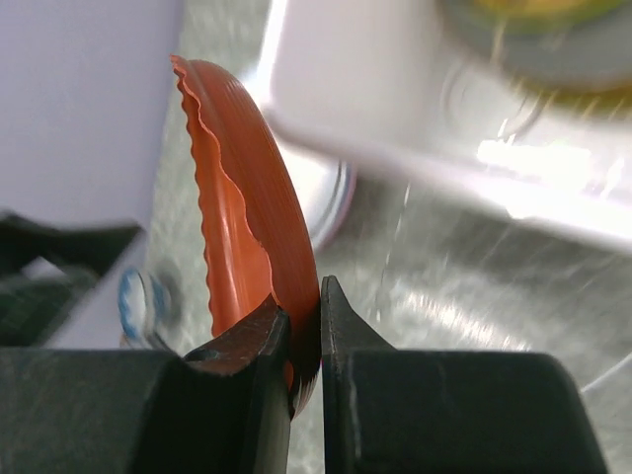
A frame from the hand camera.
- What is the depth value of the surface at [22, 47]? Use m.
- About 0.543 m.
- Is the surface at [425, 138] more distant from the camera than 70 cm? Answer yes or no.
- No.
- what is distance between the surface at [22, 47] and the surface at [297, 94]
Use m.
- The distance is about 0.551 m.
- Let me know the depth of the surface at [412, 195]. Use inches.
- Close to 13.6 in.
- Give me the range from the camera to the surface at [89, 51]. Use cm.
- Roughly 59.7 cm from the viewpoint.
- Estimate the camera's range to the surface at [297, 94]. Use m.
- That's 0.224 m.
